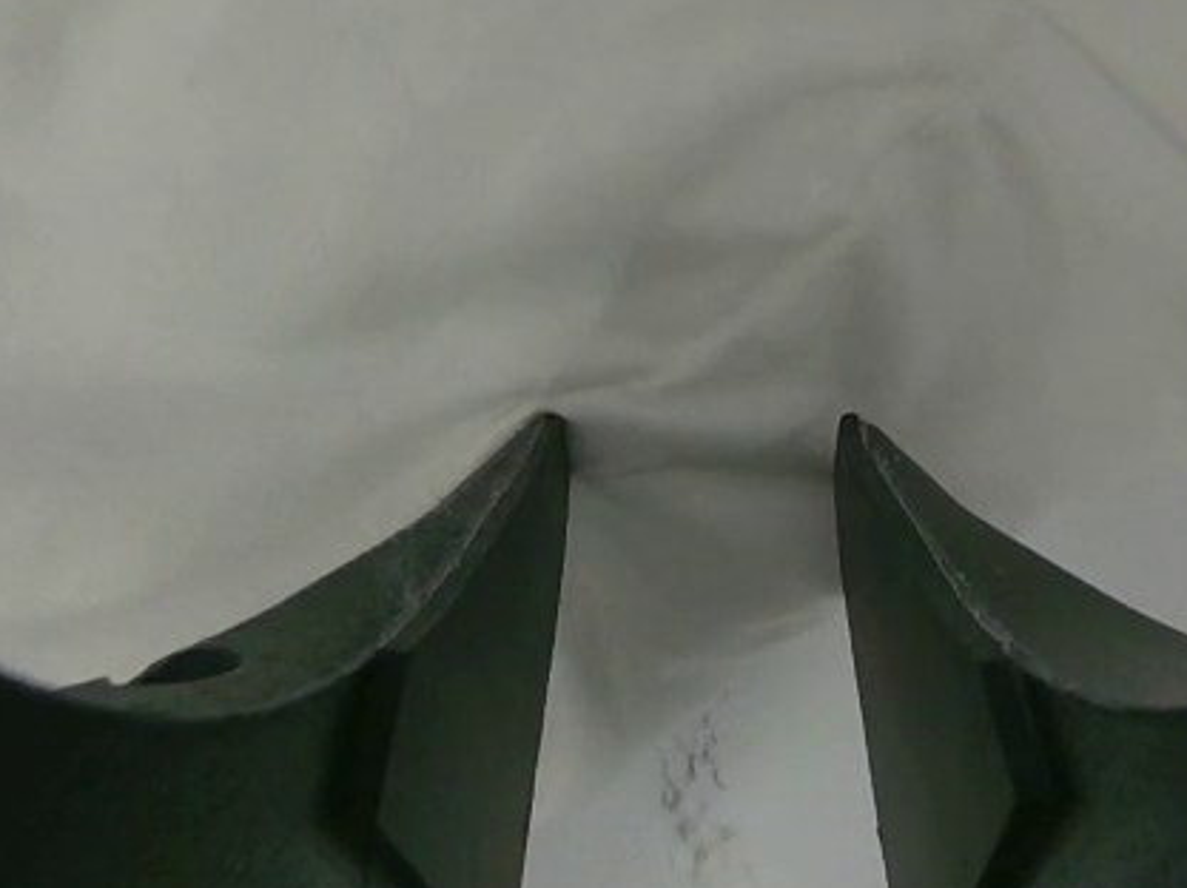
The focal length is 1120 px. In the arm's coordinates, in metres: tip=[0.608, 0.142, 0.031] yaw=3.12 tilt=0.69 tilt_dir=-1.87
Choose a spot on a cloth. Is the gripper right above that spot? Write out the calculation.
Cloth: pixel (380, 32)
Spot straight below the gripper: (685, 428)
Gap right in the picture ≈ -0.037 m
Gap up in the picture ≈ 0.054 m
Picture right, in the arm's axes = (cos(yaw), sin(yaw)) = (cos(3.12), sin(3.12)) = (-1.000, 0.022)
Picture up, in the arm's axes = (-sin(yaw), cos(yaw)) = (-0.022, -1.000)
Move = gap right * picture right + gap up * picture up = -0.037 * (-1.000, 0.022) + 0.054 * (-0.022, -1.000) = (0.036, -0.055) m
Target = tip + move = (0.608, 0.142) + (0.036, -0.055) = (0.644, 0.087) m
Distance to move = sqrt(0.036^2 + (-0.055)^2) = 0.066 m
Lined up (within 0.02 m)? 0.066 >= 0.02, so no
